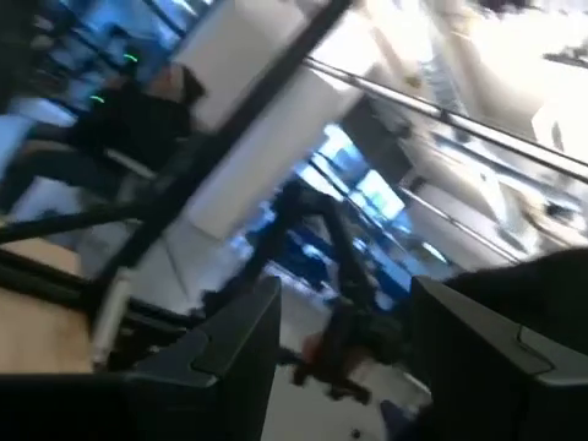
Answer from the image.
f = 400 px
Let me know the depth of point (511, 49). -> That's 2724 mm.
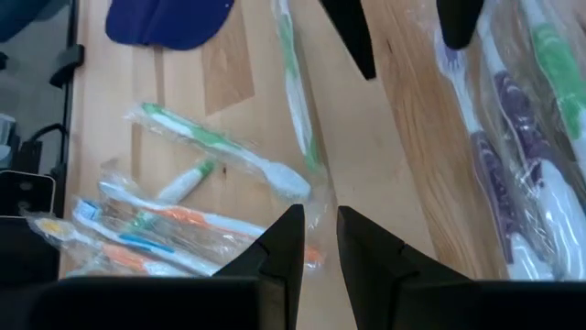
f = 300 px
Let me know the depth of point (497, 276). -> That's 134 mm.
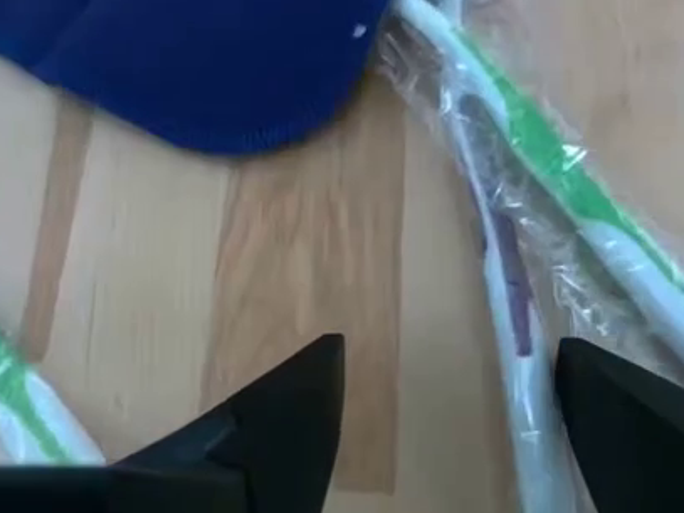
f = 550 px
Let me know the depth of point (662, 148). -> That's 112 mm.
